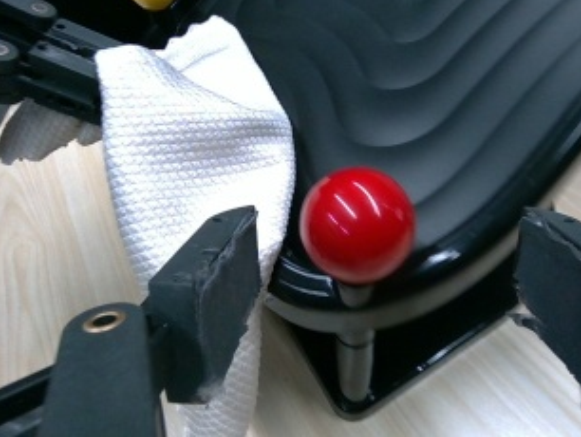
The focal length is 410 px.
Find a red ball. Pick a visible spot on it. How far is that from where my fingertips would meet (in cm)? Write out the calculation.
Where the fingertips would meet: at (383, 232), depth ≈ 11.2 cm
Red ball: at (357, 223), depth ≈ 10.5 cm
Forward = object depth - fingertip depth = 10.5 - 11.2 = -0.7 cm
Right of the fingertips ≈ -0.7 cm
Down from the fingertips ≈ -0.3 cm
Distance = sqrt(forward^2 + right^2 + down^2) = sqrt((-0.7)^2 + (-0.7)^2 + (-0.3)^2) = 1.0 cm
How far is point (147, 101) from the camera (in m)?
0.138
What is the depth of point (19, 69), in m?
0.137
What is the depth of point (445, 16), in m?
0.184
